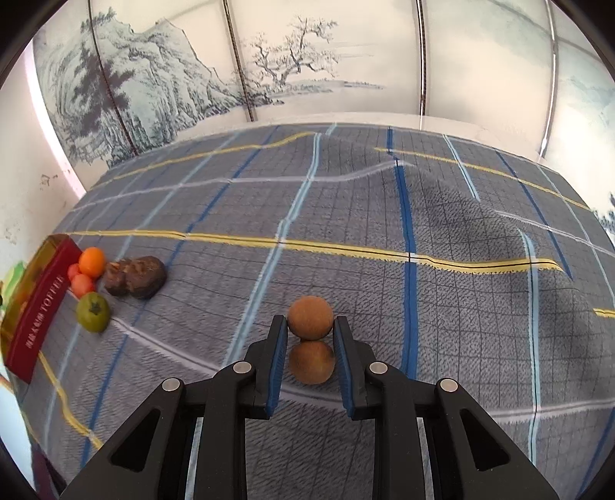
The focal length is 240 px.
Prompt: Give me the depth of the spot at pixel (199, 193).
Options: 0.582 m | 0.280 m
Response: 0.280 m

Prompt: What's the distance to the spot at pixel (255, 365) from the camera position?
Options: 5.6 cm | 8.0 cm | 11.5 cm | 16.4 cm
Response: 8.0 cm

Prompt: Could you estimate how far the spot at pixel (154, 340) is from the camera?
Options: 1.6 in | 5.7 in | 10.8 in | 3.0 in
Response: 5.7 in

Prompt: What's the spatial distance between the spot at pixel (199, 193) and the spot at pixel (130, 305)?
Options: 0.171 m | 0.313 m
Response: 0.171 m

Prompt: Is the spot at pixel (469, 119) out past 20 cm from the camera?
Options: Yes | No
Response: Yes

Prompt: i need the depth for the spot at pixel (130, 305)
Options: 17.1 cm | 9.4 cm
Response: 17.1 cm

